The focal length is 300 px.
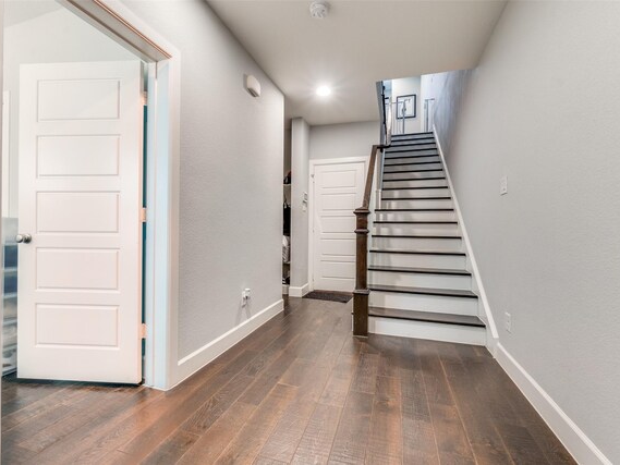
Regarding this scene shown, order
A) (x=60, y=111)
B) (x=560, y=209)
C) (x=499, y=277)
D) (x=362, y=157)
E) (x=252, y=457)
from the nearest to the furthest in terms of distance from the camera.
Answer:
(x=252, y=457) → (x=560, y=209) → (x=60, y=111) → (x=499, y=277) → (x=362, y=157)

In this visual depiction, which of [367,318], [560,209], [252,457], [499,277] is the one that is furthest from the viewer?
[367,318]

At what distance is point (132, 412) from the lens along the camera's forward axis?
5.00 feet

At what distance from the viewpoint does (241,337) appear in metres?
2.57

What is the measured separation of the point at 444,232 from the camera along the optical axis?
3639mm

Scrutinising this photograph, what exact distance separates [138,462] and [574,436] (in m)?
1.81

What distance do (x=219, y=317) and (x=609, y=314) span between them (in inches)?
84.3

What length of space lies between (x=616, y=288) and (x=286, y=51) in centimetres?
269

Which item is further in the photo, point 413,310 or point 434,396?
point 413,310

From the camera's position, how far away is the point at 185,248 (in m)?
1.89

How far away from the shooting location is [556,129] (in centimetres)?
155

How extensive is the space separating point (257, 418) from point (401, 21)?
109 inches

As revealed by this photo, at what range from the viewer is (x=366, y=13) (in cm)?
218

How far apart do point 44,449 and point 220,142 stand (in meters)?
1.96

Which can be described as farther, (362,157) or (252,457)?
(362,157)

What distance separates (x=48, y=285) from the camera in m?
1.77

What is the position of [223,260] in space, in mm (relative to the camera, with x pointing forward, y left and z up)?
(2341, 674, -221)

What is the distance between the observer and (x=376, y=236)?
11.8 feet

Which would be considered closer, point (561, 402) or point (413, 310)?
point (561, 402)

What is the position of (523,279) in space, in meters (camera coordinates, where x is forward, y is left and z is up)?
(1.91, -1.30, -0.29)

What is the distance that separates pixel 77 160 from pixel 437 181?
4.33m

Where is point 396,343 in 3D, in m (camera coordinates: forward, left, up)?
(2.58, -0.72, -0.93)

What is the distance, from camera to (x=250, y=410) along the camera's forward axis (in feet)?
5.16
